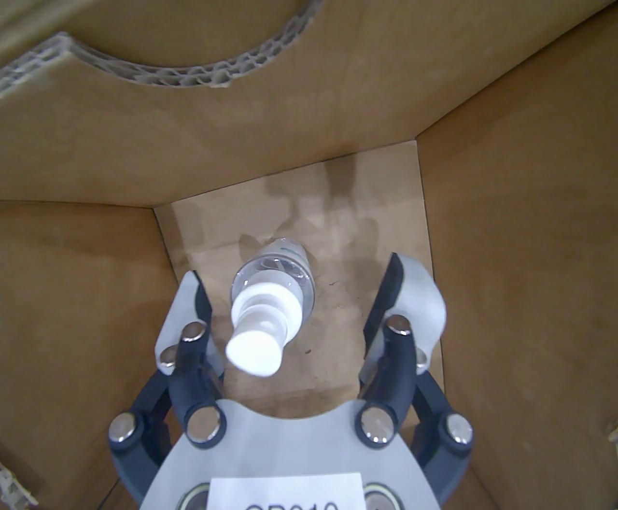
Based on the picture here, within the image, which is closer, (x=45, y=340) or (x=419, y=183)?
(x=45, y=340)

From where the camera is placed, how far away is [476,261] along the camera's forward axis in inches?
5.48

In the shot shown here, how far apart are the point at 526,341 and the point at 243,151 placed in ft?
0.572

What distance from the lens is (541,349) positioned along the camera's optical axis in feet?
0.334

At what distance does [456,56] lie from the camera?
0.071 meters

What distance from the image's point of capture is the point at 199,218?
0.652ft

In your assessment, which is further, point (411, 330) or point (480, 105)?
point (480, 105)

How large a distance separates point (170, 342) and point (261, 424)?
1.89 inches

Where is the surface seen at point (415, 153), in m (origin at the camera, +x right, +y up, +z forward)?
(0.093, 0.083, 0.182)

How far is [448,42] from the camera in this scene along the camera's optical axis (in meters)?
0.063

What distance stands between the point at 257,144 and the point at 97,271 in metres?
0.118

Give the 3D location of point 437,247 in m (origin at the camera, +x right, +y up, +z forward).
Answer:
(0.110, 0.007, 0.184)

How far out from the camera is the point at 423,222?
0.193 m

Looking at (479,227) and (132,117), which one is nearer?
(132,117)

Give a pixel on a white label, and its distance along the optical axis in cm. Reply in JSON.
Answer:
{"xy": [287, 493], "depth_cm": 4.6}

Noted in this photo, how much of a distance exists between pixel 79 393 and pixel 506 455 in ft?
0.815

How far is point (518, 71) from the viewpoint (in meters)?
0.083

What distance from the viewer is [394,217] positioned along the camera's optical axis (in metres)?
0.194

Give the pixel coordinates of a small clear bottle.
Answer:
[273, 300]
